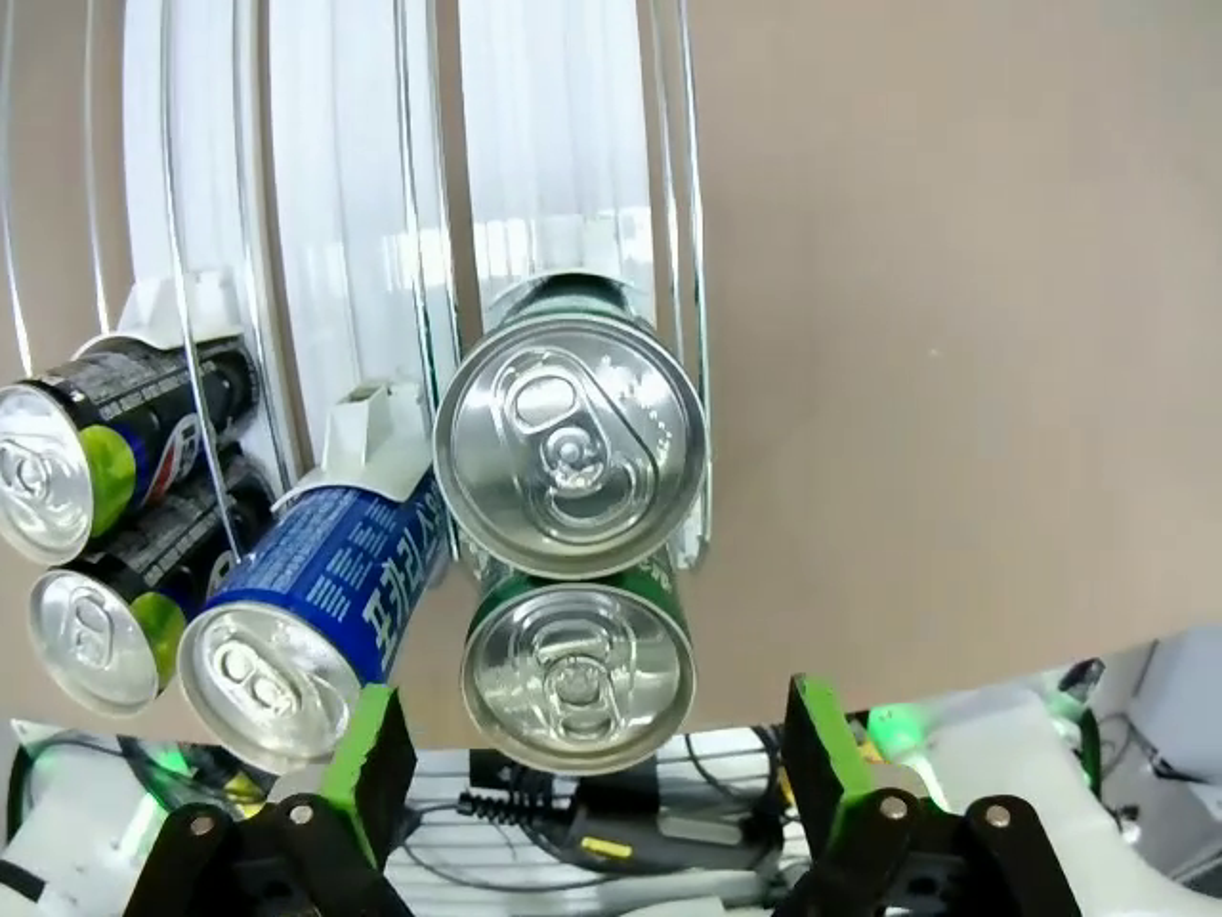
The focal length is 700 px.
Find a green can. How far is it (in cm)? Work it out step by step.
Pixel: (579, 669)
Edges: (462, 665), (693, 663)
Size in pixels = sqrt((693 - 462)**2 + (665 - 663)**2) = 231 px
Physical size ~ 5.0 cm
Depth = focal length * physical size / size in pixels = 700 * 5.0 / 231 = 15.2 cm
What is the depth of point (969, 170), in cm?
24.2
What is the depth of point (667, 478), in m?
0.130
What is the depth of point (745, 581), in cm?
30.0
